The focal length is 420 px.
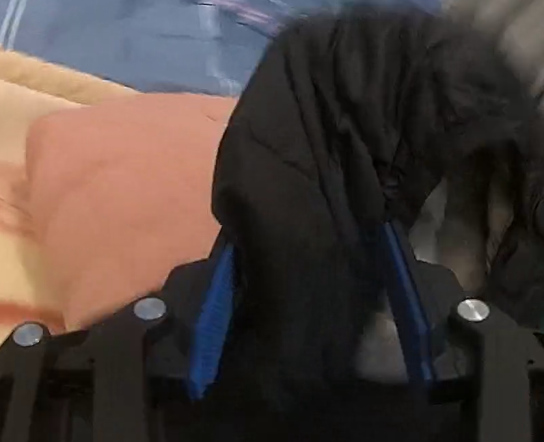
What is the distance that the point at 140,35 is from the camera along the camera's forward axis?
1.849 ft

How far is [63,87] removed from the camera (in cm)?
38.8

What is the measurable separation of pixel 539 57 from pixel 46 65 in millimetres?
1407

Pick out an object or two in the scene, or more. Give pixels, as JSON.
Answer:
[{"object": "black padded jacket", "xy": [311, 134]}, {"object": "dark fur-trimmed hood", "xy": [488, 59]}]

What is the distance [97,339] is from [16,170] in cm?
32.4

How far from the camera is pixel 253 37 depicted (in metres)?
0.723

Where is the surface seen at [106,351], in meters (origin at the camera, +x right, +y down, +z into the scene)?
(-0.031, 0.026, 0.074)

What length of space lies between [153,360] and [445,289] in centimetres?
6.4

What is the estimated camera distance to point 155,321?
8.1 centimetres

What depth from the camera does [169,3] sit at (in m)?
0.605

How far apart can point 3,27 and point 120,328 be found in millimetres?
529

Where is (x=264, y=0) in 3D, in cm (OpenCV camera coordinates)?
(-2.1, -42.2, 73.8)

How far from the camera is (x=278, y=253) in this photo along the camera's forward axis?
116mm

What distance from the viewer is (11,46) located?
0.428 m

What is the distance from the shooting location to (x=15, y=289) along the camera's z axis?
280 mm
